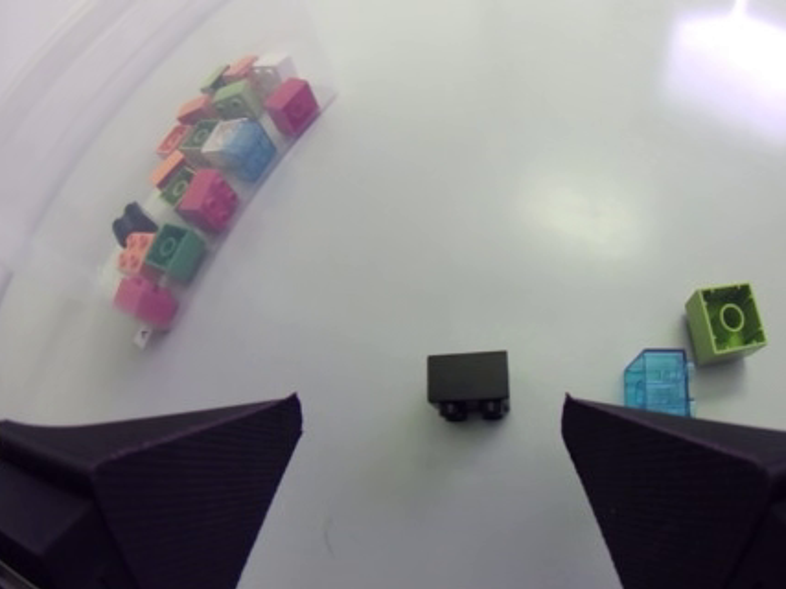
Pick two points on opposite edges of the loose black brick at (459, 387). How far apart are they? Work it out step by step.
Actual size: about 3.1 cm
Opposite edges: (427, 389), (508, 385)
Size in pixels = sqrt((508 - 427)^2 + (389 - 385)^2) = 81 px
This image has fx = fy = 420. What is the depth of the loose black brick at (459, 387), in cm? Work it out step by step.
Depth = focal length * actual size / size in pixels = 420 * 3.1 / 81 = 16.1 cm
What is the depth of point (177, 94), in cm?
17.1
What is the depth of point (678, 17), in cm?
27.4
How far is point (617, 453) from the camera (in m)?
0.077
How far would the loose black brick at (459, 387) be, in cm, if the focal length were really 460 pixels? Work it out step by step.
Depth = focal length * actual size / size in pixels = 460 * 3.1 / 81 = 17.6 cm
